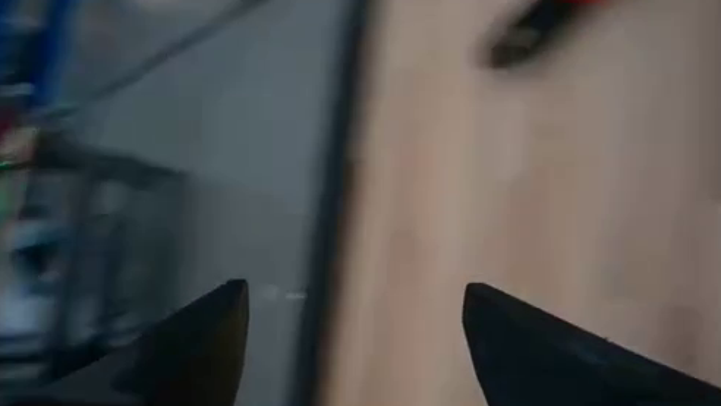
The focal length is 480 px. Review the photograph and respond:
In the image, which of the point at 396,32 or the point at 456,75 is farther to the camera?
the point at 396,32

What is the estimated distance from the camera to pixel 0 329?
74.97 inches

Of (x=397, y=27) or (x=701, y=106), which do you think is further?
(x=397, y=27)

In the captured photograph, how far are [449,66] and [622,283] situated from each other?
0.18 m

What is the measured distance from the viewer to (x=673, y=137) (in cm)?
24.8

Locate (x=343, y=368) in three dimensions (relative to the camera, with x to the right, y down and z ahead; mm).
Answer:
(-13, 128, 361)

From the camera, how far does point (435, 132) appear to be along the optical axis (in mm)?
345

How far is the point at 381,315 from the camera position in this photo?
347 mm

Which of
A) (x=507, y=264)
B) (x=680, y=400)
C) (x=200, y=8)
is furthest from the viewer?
(x=200, y=8)

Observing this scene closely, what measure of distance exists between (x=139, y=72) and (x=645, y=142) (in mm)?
3104

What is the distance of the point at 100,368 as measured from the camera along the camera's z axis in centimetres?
6.1

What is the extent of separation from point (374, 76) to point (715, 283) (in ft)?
0.88

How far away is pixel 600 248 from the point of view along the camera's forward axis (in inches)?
10.25

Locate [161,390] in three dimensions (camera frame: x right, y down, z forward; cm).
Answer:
(-2.5, 2.4, 5.7)

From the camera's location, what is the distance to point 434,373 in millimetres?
310

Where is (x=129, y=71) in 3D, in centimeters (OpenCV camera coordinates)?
(-141.9, -81.1, 283.4)

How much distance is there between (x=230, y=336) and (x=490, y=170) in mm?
254

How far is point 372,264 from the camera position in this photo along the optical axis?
0.36 m

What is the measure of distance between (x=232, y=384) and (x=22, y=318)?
95.79 inches

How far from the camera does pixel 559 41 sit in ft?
0.98

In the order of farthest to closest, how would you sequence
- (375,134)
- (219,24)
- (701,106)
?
1. (219,24)
2. (375,134)
3. (701,106)

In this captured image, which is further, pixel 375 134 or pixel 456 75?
pixel 375 134

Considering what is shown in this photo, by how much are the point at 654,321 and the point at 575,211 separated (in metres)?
0.07
